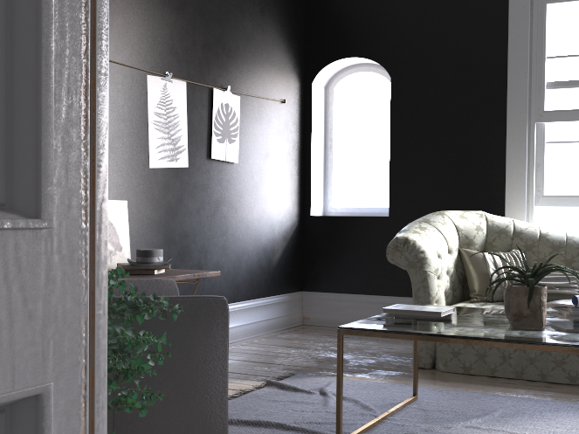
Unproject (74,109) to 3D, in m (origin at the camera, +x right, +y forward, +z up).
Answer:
(-0.22, 0.82, 0.11)

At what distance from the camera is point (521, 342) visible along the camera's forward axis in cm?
312

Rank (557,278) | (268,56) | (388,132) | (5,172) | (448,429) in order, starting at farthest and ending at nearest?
(388,132) > (268,56) > (557,278) > (448,429) > (5,172)

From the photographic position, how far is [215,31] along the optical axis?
6351mm

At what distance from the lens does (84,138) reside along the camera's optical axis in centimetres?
83

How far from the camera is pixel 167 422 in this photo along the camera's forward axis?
2478 mm

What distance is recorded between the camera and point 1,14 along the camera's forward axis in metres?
0.76

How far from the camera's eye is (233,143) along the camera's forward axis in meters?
6.57

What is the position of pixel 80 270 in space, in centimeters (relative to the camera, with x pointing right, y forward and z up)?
(-22, 83, -6)

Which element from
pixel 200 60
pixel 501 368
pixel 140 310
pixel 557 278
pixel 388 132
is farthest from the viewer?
pixel 388 132

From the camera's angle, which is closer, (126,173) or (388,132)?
(126,173)

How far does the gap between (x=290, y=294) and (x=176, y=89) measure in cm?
249

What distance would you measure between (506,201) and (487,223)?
63 cm

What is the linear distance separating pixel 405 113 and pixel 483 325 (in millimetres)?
3940

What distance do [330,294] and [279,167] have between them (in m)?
1.35

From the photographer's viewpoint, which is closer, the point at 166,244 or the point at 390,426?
the point at 390,426

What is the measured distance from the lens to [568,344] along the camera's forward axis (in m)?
3.03

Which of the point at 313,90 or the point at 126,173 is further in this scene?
the point at 313,90

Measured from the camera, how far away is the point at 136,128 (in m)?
5.50

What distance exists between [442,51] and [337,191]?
5.81 feet

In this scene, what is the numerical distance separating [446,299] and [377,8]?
10.2ft

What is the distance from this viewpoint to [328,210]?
26.0 feet

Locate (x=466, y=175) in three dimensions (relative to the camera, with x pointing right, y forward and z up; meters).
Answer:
(1.60, 6.93, 0.37)
